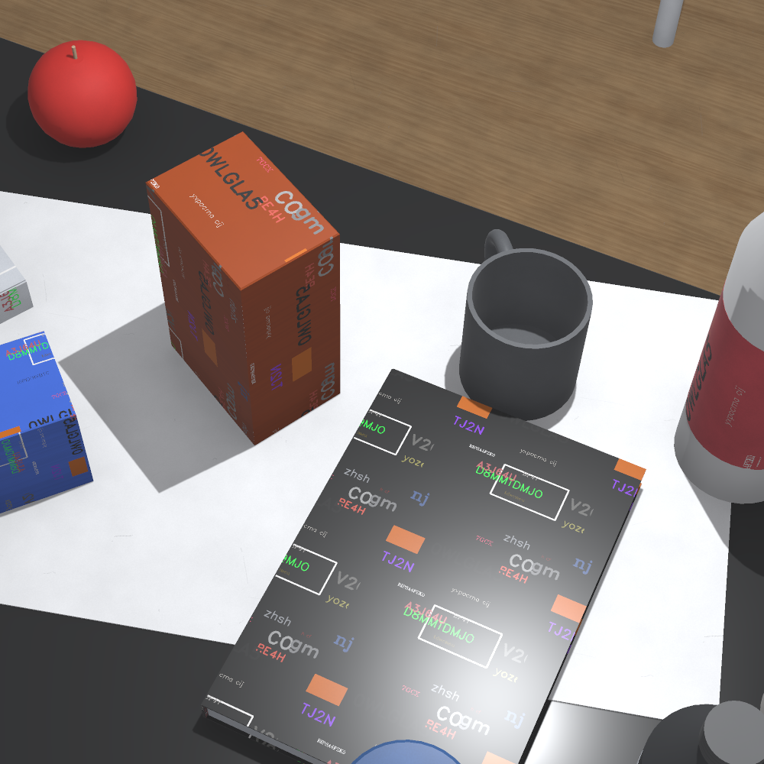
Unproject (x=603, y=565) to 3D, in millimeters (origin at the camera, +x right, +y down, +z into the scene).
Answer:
(126, 105, 891)

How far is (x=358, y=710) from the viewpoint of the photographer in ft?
2.752

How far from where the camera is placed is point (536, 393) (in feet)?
3.087

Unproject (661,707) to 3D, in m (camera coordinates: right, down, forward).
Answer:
(0.155, 0.180, 0.862)

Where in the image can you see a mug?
(527, 315)

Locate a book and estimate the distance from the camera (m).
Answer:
[428,586], 0.881 m

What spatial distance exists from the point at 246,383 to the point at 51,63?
0.294 metres

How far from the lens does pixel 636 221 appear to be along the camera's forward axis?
6.108 feet

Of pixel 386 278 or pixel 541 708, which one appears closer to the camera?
pixel 541 708

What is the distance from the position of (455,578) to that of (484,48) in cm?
126.3

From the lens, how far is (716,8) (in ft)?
6.792

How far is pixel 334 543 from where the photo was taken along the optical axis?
895mm

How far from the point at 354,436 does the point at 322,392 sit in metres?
0.040

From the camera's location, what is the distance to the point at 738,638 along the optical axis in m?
0.888

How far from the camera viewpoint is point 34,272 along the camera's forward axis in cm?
102.3

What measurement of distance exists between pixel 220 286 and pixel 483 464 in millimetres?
197

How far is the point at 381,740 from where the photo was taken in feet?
2.722

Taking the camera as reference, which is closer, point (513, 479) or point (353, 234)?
point (513, 479)

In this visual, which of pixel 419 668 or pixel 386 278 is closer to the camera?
pixel 419 668
